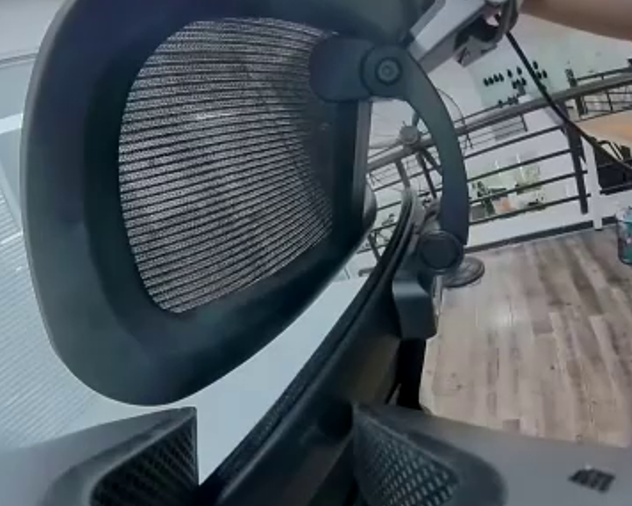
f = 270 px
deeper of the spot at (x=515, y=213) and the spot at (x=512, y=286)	the spot at (x=515, y=213)
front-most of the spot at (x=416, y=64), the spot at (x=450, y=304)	the spot at (x=416, y=64)
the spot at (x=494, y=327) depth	1.2 meters
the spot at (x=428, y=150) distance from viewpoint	1.6 meters
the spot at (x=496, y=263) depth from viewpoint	1.7 meters
